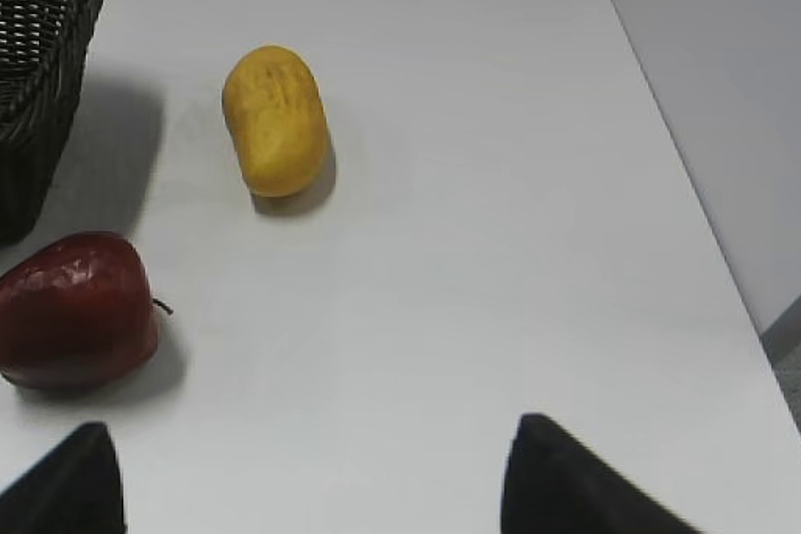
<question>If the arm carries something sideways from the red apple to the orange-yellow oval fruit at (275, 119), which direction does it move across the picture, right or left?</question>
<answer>Right.</answer>
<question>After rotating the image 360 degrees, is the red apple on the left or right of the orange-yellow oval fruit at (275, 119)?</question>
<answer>Left.</answer>
